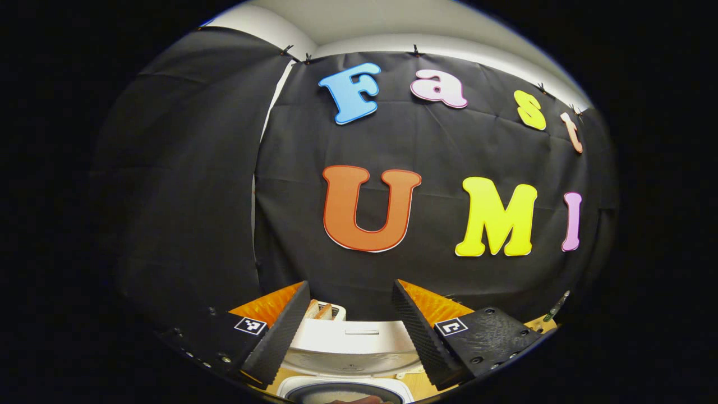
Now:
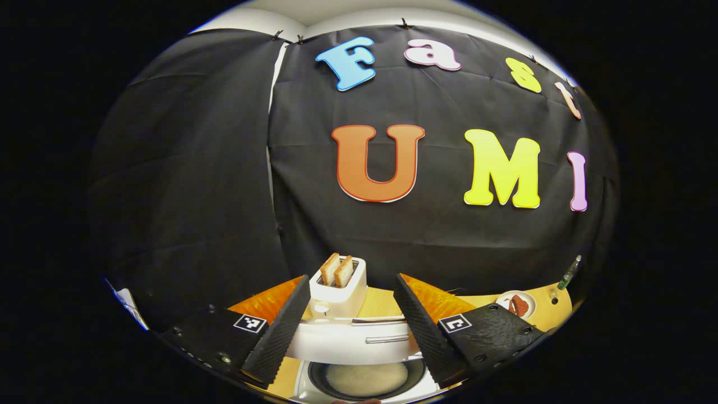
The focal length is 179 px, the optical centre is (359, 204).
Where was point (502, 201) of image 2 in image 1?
[494, 251]
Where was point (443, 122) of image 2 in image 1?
[442, 167]
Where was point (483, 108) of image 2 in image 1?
[485, 153]
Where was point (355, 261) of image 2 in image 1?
[335, 309]
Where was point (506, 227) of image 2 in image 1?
[495, 275]
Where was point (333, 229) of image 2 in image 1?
[314, 273]
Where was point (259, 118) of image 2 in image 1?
[250, 143]
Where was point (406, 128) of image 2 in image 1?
[403, 175]
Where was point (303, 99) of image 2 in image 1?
[298, 129]
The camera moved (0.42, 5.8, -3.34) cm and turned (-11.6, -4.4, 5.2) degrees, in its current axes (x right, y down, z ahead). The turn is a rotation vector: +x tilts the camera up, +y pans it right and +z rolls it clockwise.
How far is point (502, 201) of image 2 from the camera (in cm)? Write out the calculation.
Match in image 1: (494, 251)
Lens distortion: too large to triangulate
Depth ≈ 49.0 cm
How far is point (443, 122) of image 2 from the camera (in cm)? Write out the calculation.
Match in image 1: (442, 167)
Lens distortion: too large to triangulate
Depth ≈ 49.6 cm
